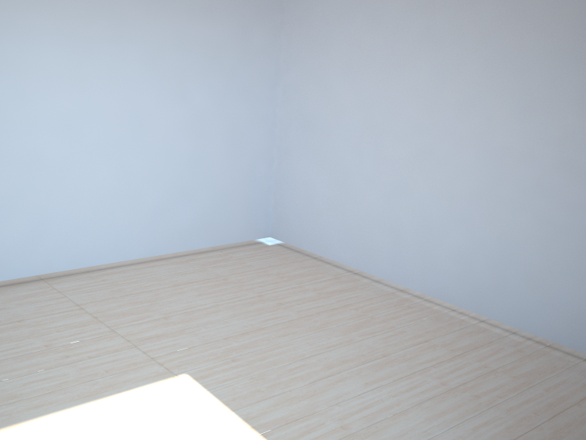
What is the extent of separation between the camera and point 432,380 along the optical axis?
13.4 feet

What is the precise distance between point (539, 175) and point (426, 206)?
949 millimetres

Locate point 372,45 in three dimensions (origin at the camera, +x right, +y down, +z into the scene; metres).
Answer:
(0.64, -1.41, 5.52)

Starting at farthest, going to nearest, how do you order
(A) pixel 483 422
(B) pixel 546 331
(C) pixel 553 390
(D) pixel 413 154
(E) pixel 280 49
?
(E) pixel 280 49, (D) pixel 413 154, (B) pixel 546 331, (C) pixel 553 390, (A) pixel 483 422

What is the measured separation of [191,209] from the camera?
6.02 metres

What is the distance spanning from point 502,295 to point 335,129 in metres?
1.99

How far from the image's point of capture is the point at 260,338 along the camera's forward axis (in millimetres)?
4465

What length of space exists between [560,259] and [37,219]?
371cm

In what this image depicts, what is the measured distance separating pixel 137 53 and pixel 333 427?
10.9 feet

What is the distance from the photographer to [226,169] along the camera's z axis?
6192 mm

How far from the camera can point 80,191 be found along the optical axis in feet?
17.3

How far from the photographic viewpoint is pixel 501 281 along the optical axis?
16.1ft

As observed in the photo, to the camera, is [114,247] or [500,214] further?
[114,247]

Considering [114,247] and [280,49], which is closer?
[114,247]

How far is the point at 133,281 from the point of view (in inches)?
209

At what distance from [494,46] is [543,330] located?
1.96 meters

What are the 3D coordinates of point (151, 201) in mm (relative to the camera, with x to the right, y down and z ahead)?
(-1195, -156, 5723)

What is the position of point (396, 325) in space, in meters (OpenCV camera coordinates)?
(0.72, 0.74, 4.85)

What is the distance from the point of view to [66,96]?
16.4 ft

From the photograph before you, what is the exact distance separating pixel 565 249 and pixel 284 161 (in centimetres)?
277

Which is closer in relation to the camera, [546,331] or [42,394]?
[42,394]

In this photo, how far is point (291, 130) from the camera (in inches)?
250

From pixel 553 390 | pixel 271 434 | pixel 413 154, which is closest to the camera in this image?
pixel 271 434
